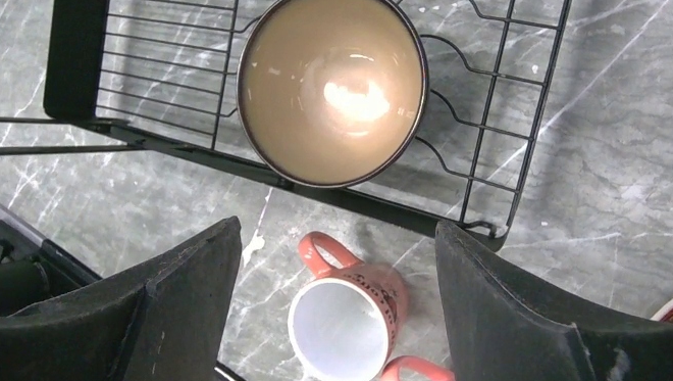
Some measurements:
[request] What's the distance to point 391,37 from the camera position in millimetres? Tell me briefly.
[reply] The estimated depth of point 391,37 from the camera is 270mm.
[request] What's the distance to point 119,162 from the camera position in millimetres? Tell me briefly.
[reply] The estimated depth of point 119,162 from the camera is 466mm.
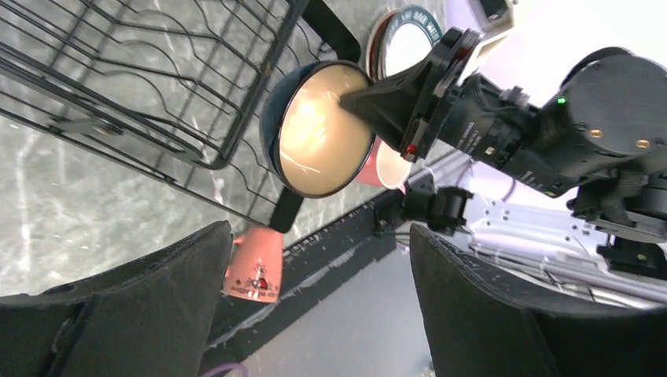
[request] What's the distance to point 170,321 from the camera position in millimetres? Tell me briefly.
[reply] The estimated depth of point 170,321 from the camera is 94mm.
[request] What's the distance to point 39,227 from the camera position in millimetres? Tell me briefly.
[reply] The estimated depth of point 39,227 from the camera is 315mm.
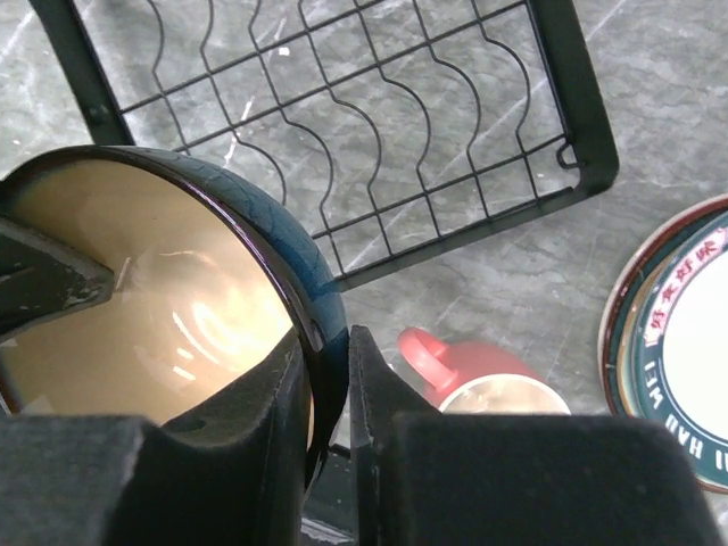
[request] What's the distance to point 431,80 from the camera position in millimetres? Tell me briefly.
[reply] The estimated depth of point 431,80 from the camera is 347mm.
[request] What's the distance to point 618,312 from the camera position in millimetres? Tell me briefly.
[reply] The estimated depth of point 618,312 from the camera is 337mm.
